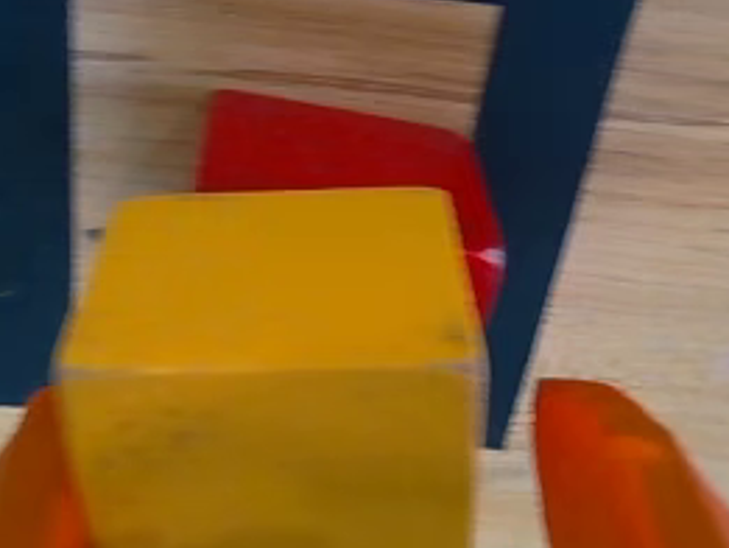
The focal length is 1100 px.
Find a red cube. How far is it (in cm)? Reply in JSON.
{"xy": [263, 141], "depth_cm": 15.9}
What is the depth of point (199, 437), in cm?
10.7
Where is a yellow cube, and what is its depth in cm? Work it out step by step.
Position in the image: (269, 364)
Endpoints: (66, 426), (480, 413)
Size in the image = √((480 - 66)² + (426 - 413)²) = 414 px
Physical size ≈ 4.0 cm
Distance from the camera = focal length × physical size / size in the image = 1100 × 4.0 / 414 = 10.6 cm
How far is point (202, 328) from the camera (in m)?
0.108
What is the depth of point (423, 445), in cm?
10.7
